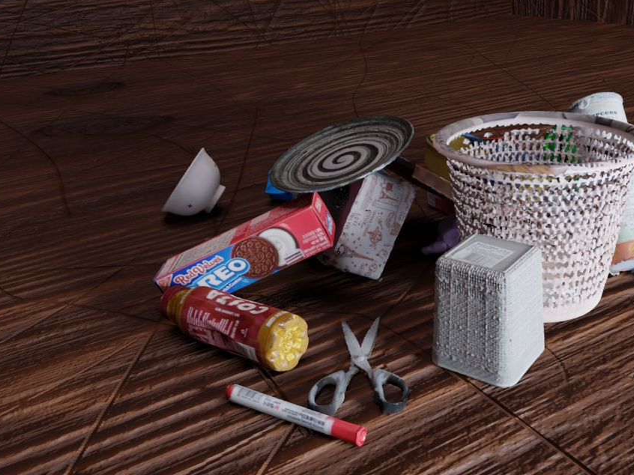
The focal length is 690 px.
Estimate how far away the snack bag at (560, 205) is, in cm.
100.4
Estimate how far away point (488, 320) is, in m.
0.622
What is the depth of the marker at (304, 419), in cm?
60.5
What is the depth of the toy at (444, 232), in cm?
92.6
